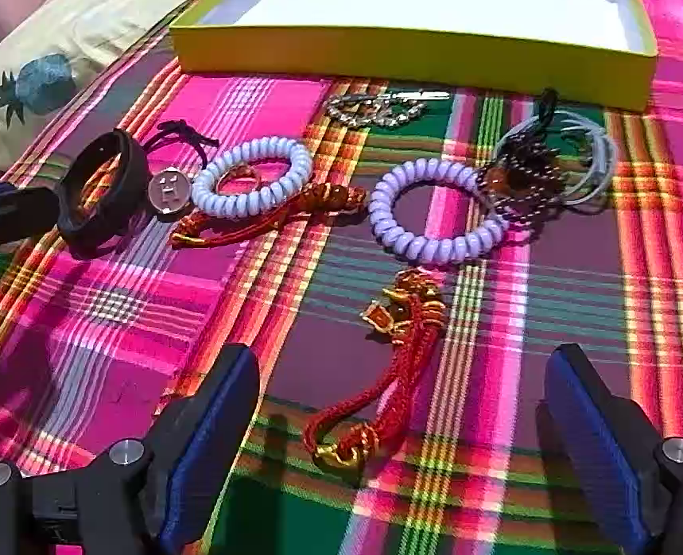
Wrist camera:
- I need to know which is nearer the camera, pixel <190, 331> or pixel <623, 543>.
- Pixel <623, 543>
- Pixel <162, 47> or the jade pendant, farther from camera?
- Jade pendant not visible
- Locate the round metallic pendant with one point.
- <166, 191>
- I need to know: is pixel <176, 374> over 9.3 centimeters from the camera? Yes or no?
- Yes
